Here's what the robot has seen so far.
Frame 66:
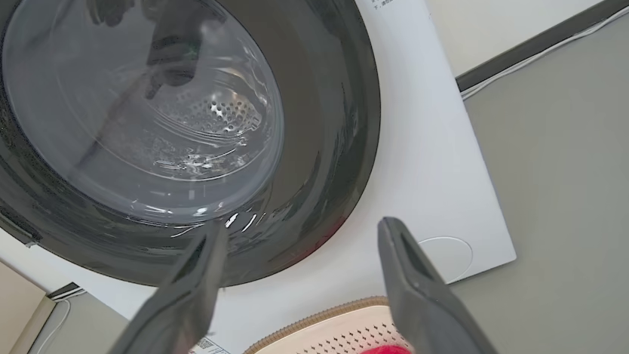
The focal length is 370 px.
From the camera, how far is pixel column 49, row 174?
about 44.3 cm
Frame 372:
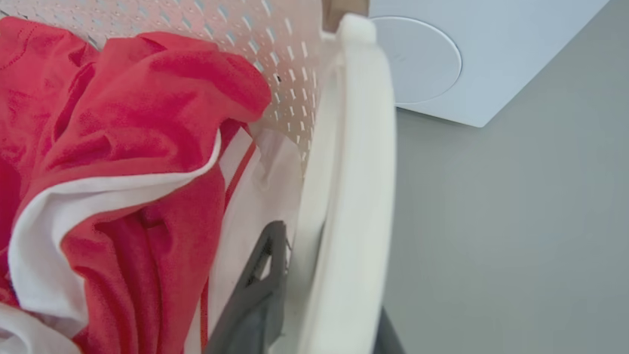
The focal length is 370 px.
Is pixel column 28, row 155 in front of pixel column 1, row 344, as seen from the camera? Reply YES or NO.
NO
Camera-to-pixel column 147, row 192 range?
about 14.2 cm
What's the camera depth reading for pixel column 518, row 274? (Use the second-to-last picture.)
about 56.8 cm
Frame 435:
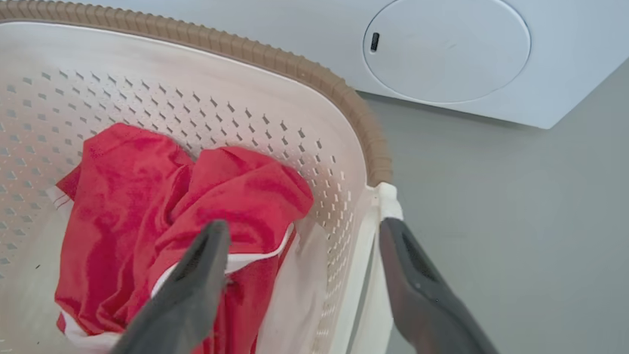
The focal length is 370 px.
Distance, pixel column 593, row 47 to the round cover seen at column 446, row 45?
about 7.6 cm
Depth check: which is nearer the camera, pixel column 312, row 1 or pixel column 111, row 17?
pixel column 111, row 17
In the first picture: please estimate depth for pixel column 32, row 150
about 42.2 cm
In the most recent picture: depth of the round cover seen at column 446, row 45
about 22.9 cm
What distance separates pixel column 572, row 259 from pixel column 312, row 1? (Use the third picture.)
about 30.0 cm
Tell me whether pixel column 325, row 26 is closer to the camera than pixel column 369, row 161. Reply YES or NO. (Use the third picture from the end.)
YES
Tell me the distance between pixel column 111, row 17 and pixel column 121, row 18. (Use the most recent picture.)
about 0.6 cm
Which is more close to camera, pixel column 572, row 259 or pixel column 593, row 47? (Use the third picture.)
pixel column 593, row 47
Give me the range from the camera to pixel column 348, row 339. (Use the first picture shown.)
about 53.0 cm
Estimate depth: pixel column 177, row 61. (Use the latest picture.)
about 19.5 cm
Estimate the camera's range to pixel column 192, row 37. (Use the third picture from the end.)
about 37.0 cm
